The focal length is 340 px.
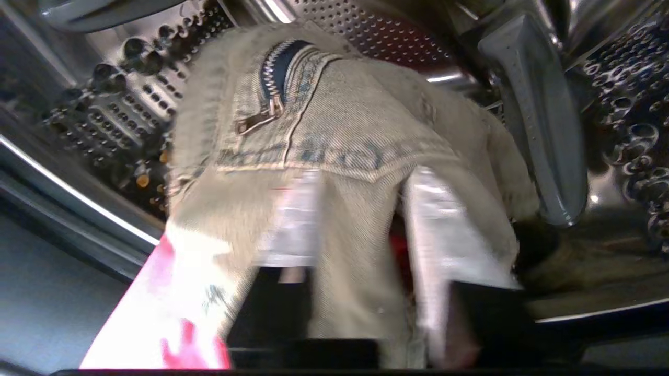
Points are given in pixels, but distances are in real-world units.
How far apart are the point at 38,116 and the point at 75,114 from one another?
0.035m

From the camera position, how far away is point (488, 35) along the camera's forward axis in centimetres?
47.0

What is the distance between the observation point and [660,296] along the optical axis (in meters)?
0.139

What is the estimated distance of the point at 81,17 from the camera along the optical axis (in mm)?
301

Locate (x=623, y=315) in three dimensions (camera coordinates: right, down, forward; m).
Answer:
(0.127, 0.055, 0.145)

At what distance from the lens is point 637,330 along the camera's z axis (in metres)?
0.141

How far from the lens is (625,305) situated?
0.478ft

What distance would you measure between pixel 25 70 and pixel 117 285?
16.7 centimetres

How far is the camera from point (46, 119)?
235mm

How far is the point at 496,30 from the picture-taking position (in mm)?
461

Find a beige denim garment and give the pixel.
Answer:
(335, 130)

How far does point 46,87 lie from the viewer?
9.81 inches

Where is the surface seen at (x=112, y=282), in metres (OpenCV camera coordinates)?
(-0.146, 0.061, 0.221)
